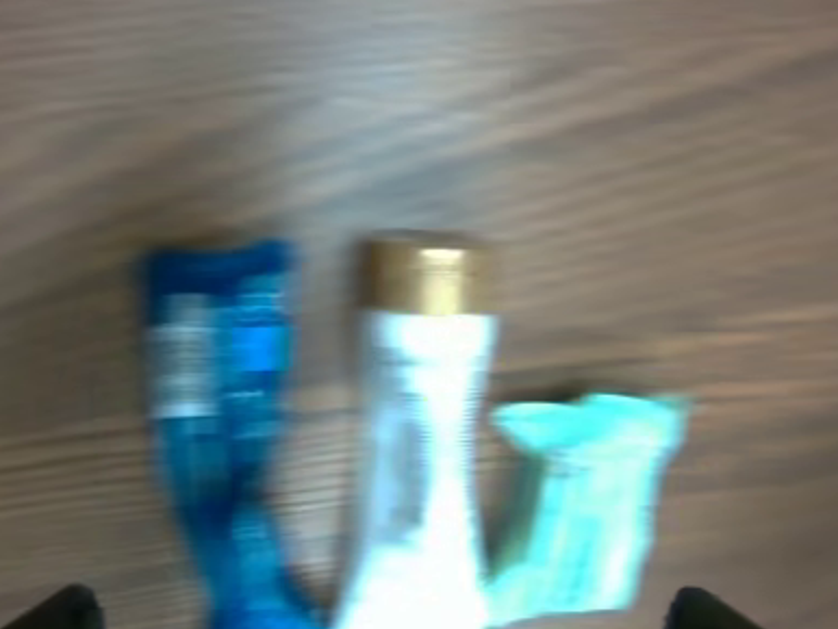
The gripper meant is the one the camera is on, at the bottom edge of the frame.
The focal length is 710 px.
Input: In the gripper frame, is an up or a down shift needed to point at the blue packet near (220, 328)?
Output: Down
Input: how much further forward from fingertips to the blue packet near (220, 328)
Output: About 17.9 cm
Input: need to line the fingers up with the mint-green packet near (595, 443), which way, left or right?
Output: Right
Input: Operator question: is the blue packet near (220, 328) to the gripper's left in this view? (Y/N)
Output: Y
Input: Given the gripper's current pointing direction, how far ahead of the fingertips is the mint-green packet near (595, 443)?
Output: About 17.9 cm
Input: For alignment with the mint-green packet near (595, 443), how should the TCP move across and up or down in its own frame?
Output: Right by 9.2 cm, then down by 8.0 cm
